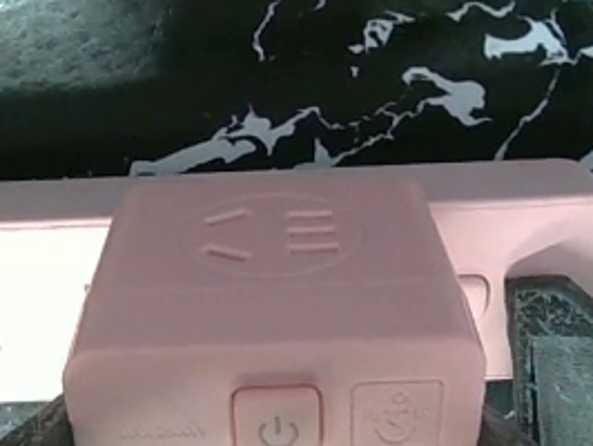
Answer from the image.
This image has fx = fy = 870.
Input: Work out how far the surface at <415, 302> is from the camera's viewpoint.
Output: About 12 cm.
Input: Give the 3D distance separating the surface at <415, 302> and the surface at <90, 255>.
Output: About 8 cm.
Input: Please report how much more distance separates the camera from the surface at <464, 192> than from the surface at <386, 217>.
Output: About 3 cm.
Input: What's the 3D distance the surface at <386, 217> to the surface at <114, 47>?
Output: About 7 cm.
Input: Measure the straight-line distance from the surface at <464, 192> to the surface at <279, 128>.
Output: About 5 cm.
